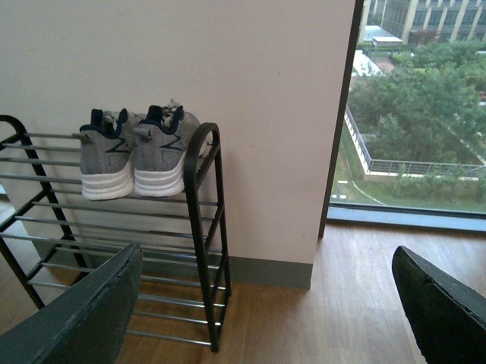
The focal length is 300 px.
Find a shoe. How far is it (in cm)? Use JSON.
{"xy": [164, 134], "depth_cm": 44.6}
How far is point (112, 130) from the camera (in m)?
0.479
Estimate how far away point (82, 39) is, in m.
0.552
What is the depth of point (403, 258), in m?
0.094
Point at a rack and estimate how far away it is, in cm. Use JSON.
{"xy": [74, 233], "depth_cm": 82.8}
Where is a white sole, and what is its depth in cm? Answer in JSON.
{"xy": [108, 186], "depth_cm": 46.8}
